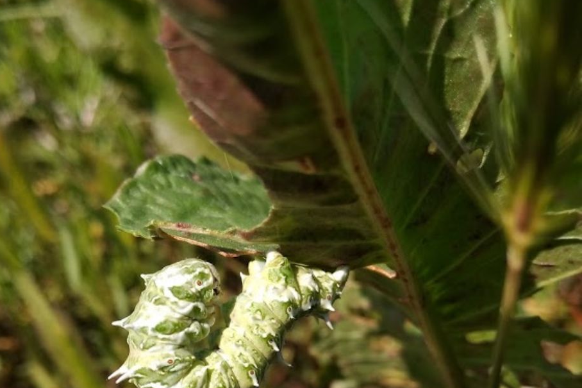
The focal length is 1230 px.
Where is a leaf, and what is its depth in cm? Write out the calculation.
Position in the image: (191, 203)
Opposite edges: (115, 194), (267, 212)
Span in the image = sqrt((267 - 115)**2 + (212 - 194)**2) = 153 px
True span ~ 3.2 cm
Distance = focal length * true span / span in the image = 1230 * 3.2 / 153 = 25.7 cm
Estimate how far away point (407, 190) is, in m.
0.238
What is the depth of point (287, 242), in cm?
23.7
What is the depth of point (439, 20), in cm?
21.9
